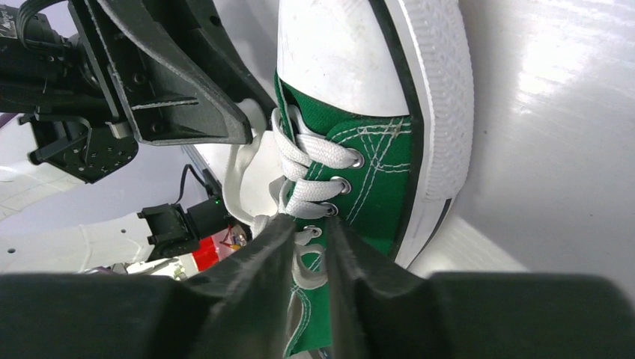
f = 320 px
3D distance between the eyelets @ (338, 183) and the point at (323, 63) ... 50 millimetres
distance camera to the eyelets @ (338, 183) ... 137 millimetres
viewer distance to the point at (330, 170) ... 136 millimetres
